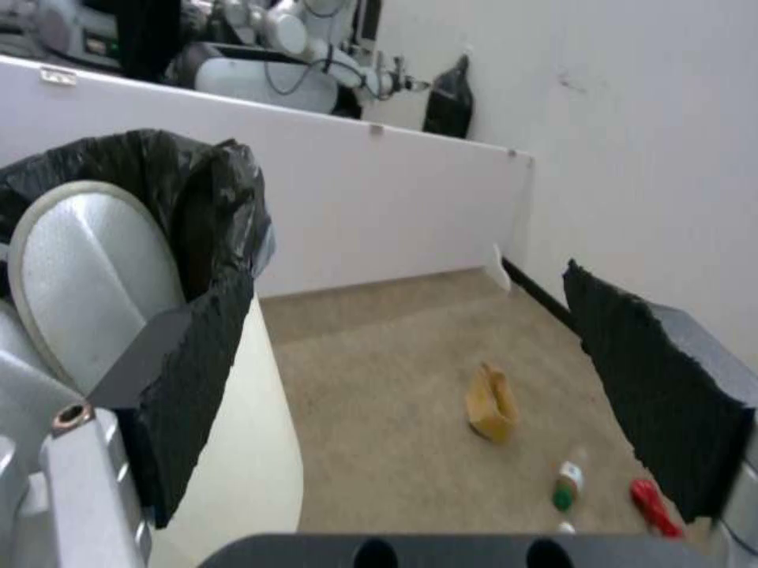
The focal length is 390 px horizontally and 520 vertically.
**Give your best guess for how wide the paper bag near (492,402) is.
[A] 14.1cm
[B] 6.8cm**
[A]

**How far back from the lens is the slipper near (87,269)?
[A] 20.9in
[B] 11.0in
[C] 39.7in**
[B]

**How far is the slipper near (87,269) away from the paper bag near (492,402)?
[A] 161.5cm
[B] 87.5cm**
[B]

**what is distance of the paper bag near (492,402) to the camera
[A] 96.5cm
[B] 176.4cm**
[A]

